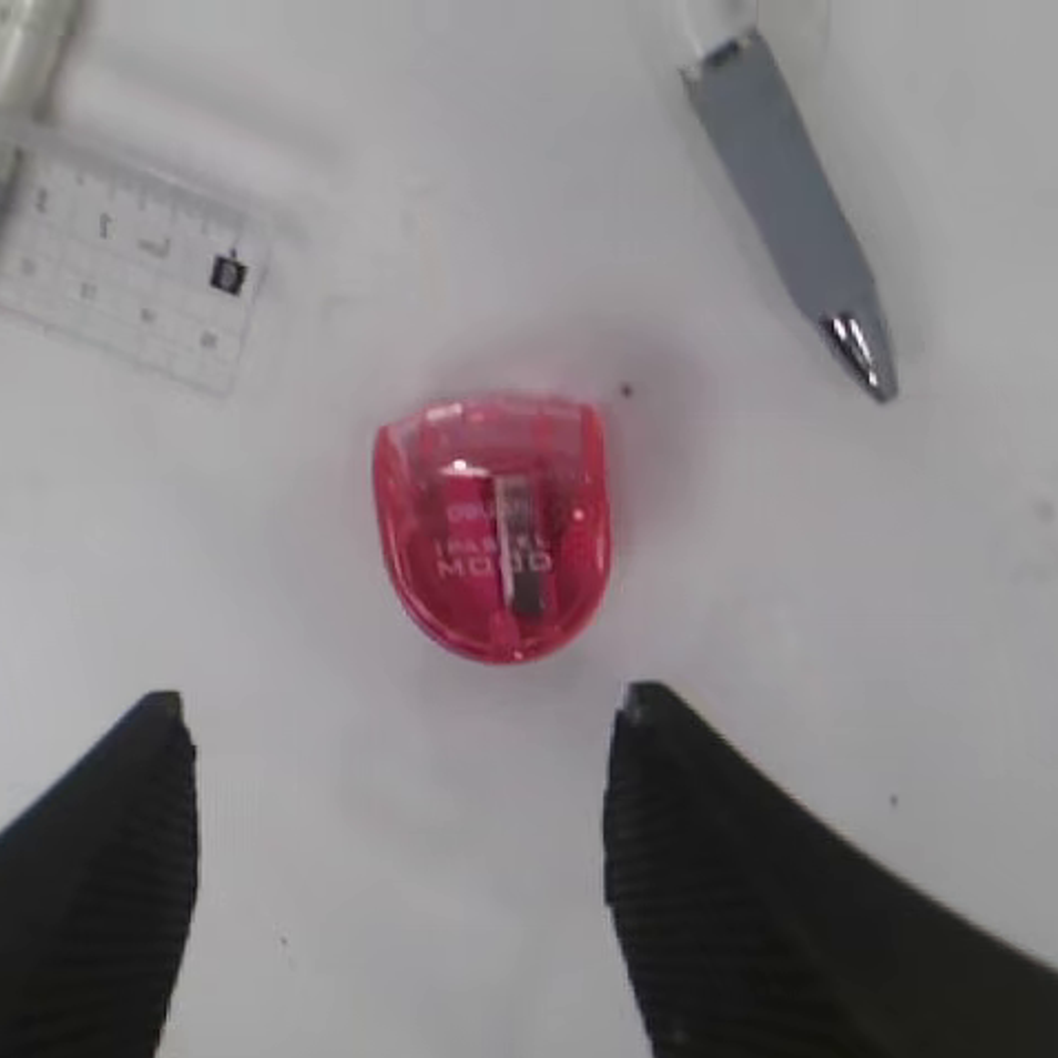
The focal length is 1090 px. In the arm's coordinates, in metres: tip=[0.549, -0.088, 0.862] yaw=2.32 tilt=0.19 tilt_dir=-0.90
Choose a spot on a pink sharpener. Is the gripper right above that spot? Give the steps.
Pink sharpener: pixel (495, 526)
Where the gripper would land: (454, 518)
Gap right in the image: about 0.006 m
Gap up in the image: about -0.002 m
Image right, in the arm's axes = (cos(yaw), sin(yaw)) = (cos(2.32), sin(2.32)) = (-0.681, 0.732)
Image up, in the arm's axes = (-sin(yaw), cos(yaw)) = (-0.732, -0.681)
Move = gap right * image right + gap up * image up = 0.006 * (-0.681, 0.732) + (-0.002) * (-0.732, -0.681) = (-0.003, 0.006) m
Goal = tip + move = (0.549, -0.088) + (-0.003, 0.006) = (0.546, -0.082) m
Distance to move = sqrt((-0.003)^2 + 0.006^2) = 0.007 m
Lined up (within 0.02 m)? 0.007 < 0.02, so yes
